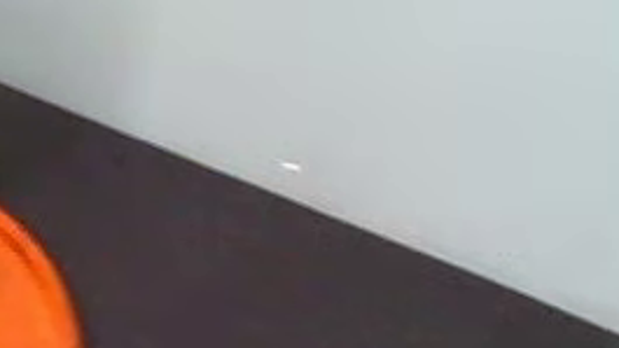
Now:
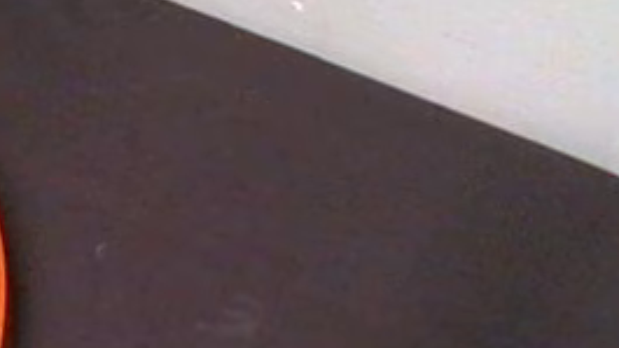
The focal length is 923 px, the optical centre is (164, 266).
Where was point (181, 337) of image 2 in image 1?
out of view
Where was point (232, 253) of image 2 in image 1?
[243, 344]
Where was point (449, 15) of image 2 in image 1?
[405, 175]
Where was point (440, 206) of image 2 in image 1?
[400, 315]
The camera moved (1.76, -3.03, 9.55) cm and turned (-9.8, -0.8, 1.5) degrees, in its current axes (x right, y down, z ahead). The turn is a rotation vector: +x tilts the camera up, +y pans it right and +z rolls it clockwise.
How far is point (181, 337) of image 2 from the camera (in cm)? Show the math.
Same point in image 1: out of view, so can't triangulate
Depth ≈ 26.7 cm
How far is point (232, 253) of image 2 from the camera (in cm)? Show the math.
Same point in image 1: (243, 344)
Lens distortion: small
Without the rotation = (243, 344) rotated by (9.8, 0.8, -1.5) degrees = (256, 183)
Disparity in y = 183 - 253 = -70 px
Pixels from centre = 183 - 266 = -83 px
Depth = (focal length * move down - pixels from centre * move ahead) / disparity = (923 * (-3.03) - (-83) * 9.55) / (-70) = (-2796.69 - (-792.65)) / (-70) = -2004.04 / (-70) = 28.6 cm
